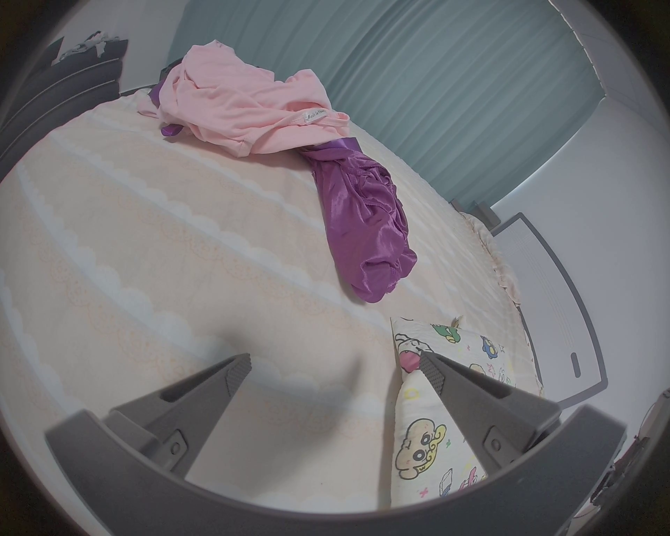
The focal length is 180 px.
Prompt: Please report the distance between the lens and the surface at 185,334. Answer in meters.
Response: ~0.082 m

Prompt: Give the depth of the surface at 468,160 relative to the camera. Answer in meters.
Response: ~1.147 m

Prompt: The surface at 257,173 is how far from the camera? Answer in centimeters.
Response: ~19.1 cm

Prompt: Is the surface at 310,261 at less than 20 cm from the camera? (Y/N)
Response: Y

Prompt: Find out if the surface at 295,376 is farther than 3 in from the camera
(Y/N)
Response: Y

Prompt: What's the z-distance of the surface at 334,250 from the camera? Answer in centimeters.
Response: ~18.2 cm

